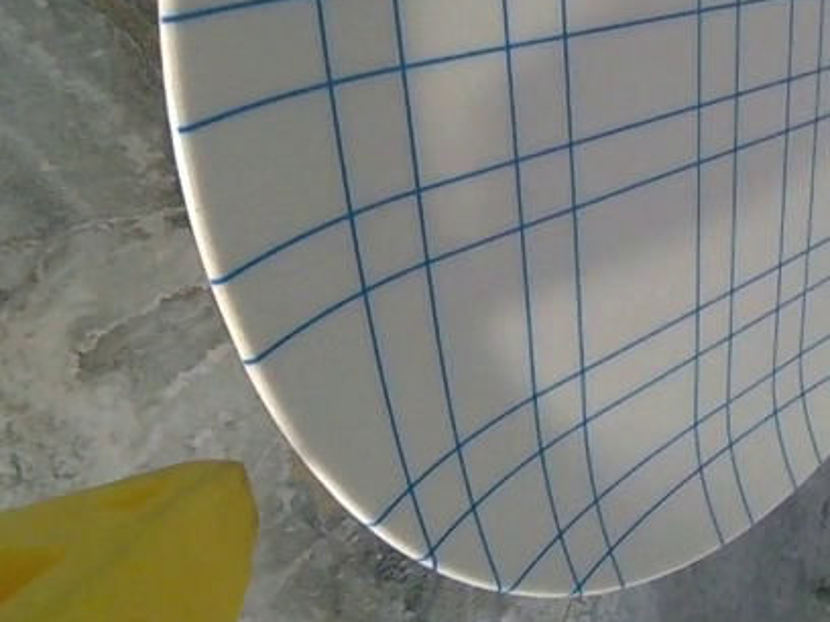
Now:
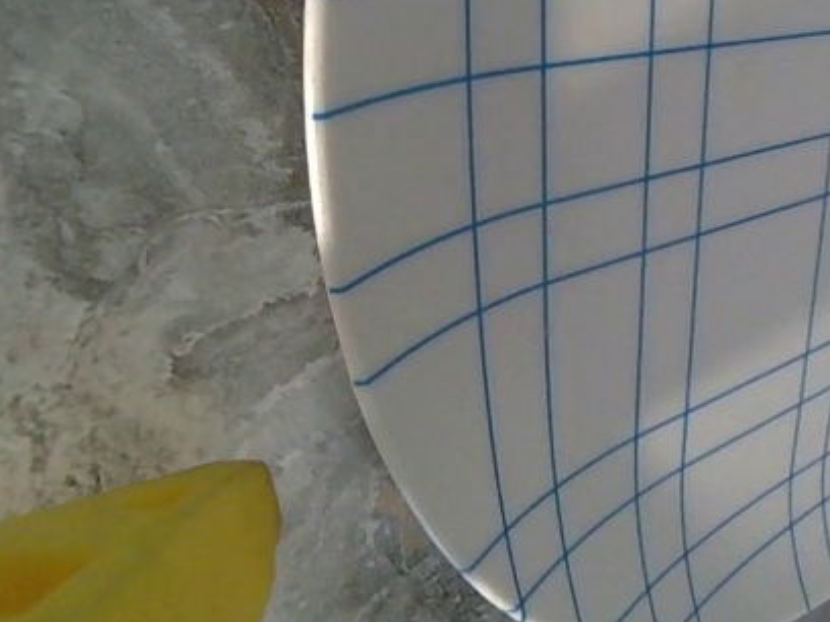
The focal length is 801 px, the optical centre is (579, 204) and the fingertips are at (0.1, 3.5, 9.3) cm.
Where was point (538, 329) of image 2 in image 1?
[425, 304]
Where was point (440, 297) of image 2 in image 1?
[323, 281]
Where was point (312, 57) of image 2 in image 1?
[171, 78]
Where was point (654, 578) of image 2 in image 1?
[565, 523]
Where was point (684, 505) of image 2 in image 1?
[590, 455]
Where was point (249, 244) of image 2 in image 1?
[140, 247]
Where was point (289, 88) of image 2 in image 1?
[163, 105]
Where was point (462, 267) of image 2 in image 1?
[342, 253]
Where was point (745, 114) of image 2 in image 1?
[609, 95]
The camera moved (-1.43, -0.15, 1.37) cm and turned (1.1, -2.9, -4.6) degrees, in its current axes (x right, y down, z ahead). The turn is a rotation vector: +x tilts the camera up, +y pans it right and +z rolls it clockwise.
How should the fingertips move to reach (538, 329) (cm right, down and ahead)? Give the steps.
In image 1: (425, 304)
Lens distortion: small
Without the rotation = (425, 304) rotated by (-1.1, 2.9, 4.6) degrees = (458, 308)
Shift in x = 458 - 538 = -80 px
Pixels from centre = 458 - 579 = -121 px
Depth = (focal length * move right - pixels from centre * move ahead) / shift = (801 * (-1.43) - (-121) * 1.37) / (-80) = (-1145.43 - (-165.77)) / (-80) = -979.66 / (-80) = 12.2 cm
Right of the camera = (x - centre x) * depth / focal length = (538 - 579) * 12.2 / 801 = -0.6 cm
Down from the camera = (y - centre y) * depth / focal length = (329 - 204) * 12.2 / 801 = 1.9 cm
Offset = (right, down, depth) - fingertips = (-0.6, 1.9, 12.2) - (0.1, 3.5, 9.3) = (-0.7, -1.6, 2.9) cm
Is that point where the fingertips would close? no
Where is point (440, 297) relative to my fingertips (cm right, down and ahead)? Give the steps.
In image 1: (323, 281)
Lens distortion: small
Without the rotation = (323, 281) rotated by (-1.1, 2.9, 4.6) degrees = (361, 276)
Shift in x = 361 - 440 = -79 px
Pixels from centre = 361 - 579 = -218 px
Depth = (focal length * move right - pixels from centre * move ahead) / shift = (801 * (-1.43) - (-218) * 1.37) / (-79) = (-1145.43 - (-298.66)) / (-79) = -846.77 / (-79) = 10.7 cm
Right of the camera = (x - centre x) * depth / focal length = (440 - 579) * 10.7 / 801 = -1.9 cm
Down from the camera = (y - centre y) * depth / focal length = (297 - 204) * 10.7 / 801 = 1.2 cm
Offset = (right, down, depth) - fingertips = (-1.9, 1.2, 10.7) - (0.1, 3.5, 9.3) = (-2.0, -2.3, 1.4) cm
Is that point where the fingertips would close? no
